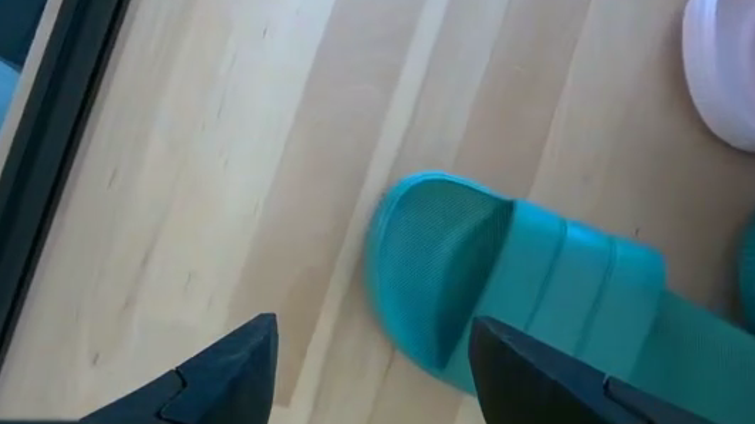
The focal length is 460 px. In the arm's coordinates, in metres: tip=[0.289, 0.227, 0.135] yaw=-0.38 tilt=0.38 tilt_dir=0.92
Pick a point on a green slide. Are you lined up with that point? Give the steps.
Green slide: at (515, 298)
Spot straight below the gripper: (325, 293)
Offset right in the image ~ 0.087 m
Offset up in the image ~ -0.001 m
Image right, in the arm's axes = (cos(yaw), sin(yaw)) = (cos(-0.38), sin(-0.38)) = (0.929, -0.371)
Image up, in the arm's axes = (-sin(yaw), cos(yaw)) = (0.371, 0.929)
Move = offset right * image right + offset up * image up = 0.087 * (0.929, -0.371) + (-0.001) * (0.371, 0.929) = (0.080, -0.033) m
Goal = tip + move = (0.289, 0.227) + (0.080, -0.033) = (0.369, 0.194) m
Distance to move = sqrt(0.080**2 + (-0.033)**2) = 0.087 m
Lined up (within 0.02 m)? 0.087 >= 0.02, so no
